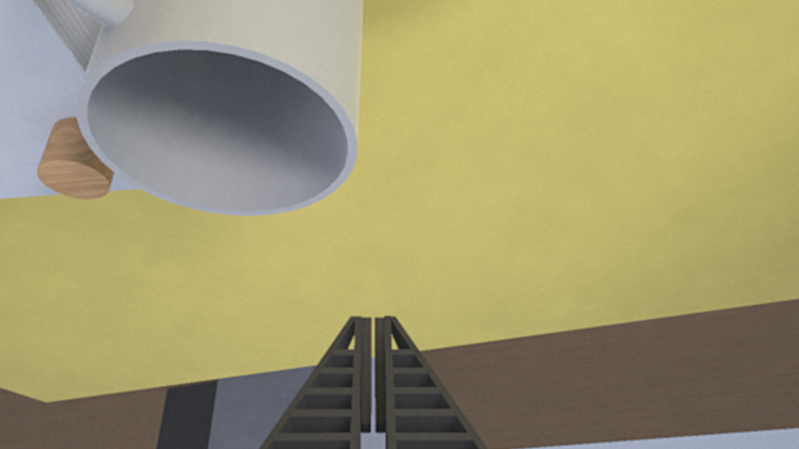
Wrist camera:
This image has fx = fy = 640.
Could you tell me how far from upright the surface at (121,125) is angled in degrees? 0°
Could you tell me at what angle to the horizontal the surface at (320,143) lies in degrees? 90°
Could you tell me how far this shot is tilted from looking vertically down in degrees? 59°
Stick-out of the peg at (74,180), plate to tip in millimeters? 22 millimetres
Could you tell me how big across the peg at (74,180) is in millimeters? 28 millimetres
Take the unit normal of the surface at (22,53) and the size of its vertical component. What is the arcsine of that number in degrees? 90°
